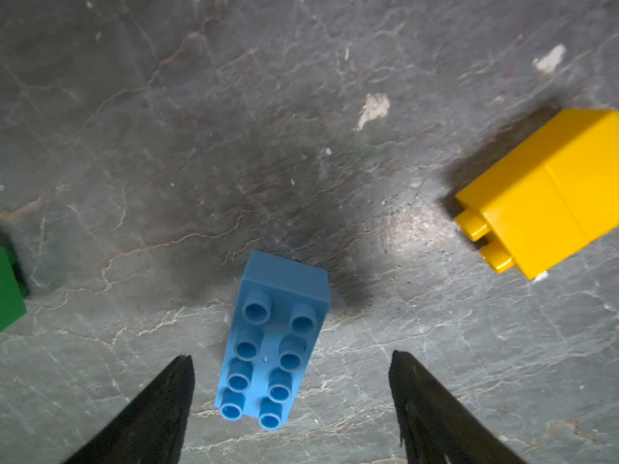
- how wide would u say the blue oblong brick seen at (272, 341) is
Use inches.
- 1.2 inches
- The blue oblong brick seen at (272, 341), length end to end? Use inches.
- 2.5 inches
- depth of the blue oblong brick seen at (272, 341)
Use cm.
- 9.5 centimetres
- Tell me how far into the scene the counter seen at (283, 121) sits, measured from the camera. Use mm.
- 87 millimetres
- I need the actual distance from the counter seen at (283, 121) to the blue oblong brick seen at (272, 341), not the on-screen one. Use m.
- 0.072 metres
